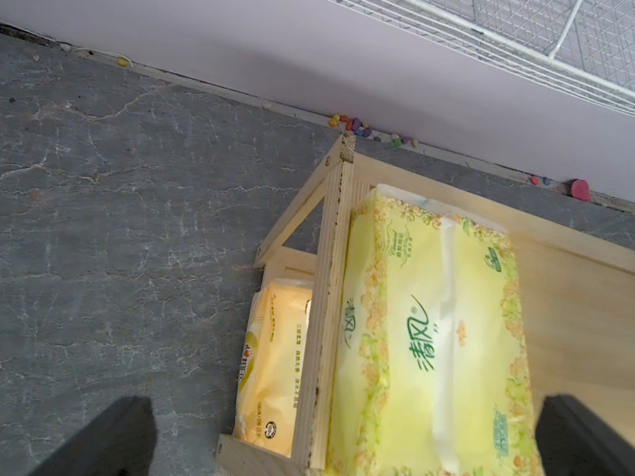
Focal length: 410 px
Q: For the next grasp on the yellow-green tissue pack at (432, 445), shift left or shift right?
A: Confirmed: right.
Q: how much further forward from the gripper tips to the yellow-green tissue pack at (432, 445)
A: About 4.8 cm along the axis.
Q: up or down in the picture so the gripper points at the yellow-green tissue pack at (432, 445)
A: Down from the camera's view.
